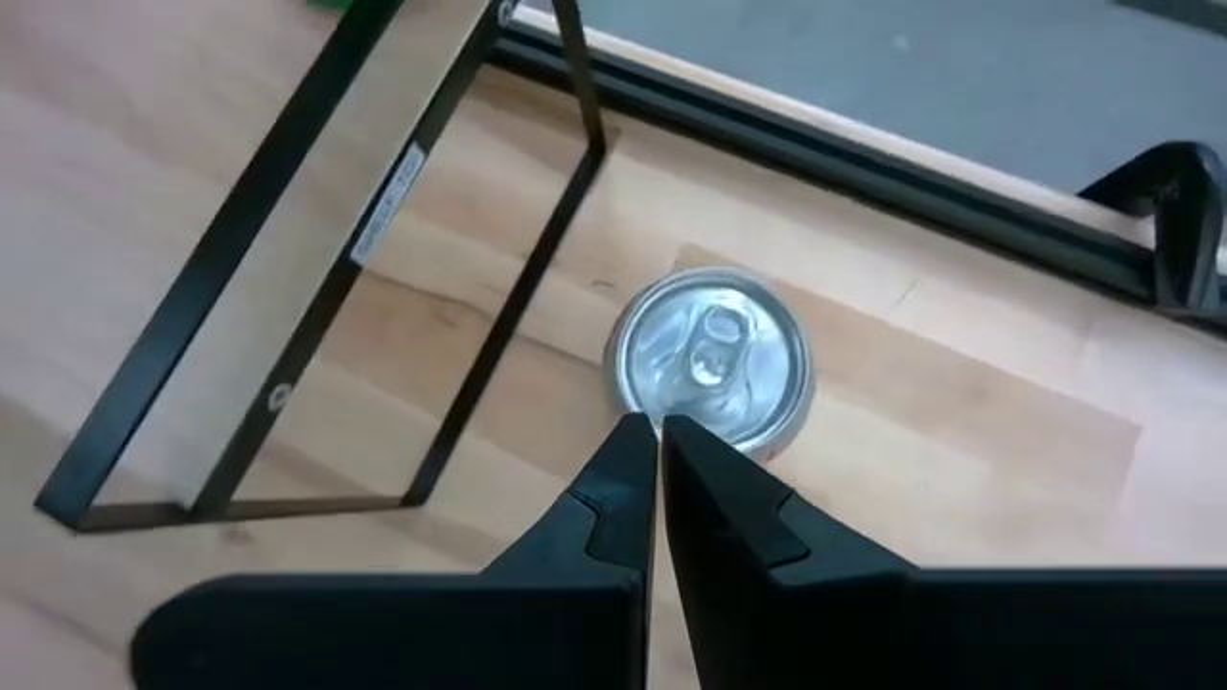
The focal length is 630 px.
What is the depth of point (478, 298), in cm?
31.5
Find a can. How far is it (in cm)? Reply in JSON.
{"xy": [710, 361], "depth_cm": 17.6}
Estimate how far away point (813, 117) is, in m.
0.320
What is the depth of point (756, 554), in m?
0.061
